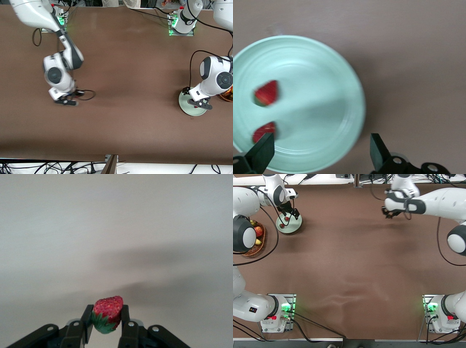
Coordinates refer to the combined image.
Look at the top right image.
Question: Are my finger tips less than 4 centimeters off from the plate seen at (323,86)?
Answer: No.

